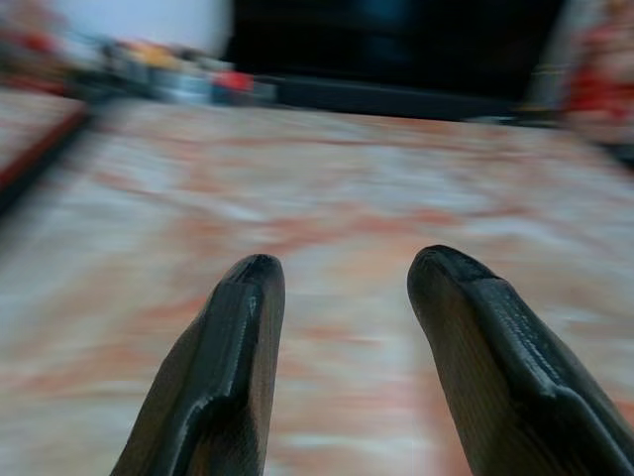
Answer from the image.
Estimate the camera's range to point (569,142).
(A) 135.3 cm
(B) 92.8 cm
B
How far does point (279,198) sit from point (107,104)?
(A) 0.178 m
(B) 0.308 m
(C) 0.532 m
C
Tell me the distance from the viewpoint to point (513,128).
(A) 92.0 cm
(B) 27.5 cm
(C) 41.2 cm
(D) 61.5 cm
A
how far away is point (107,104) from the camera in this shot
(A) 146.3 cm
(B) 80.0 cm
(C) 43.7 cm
B
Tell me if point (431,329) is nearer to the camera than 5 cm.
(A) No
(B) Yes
A
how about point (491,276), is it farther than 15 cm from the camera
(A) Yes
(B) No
B
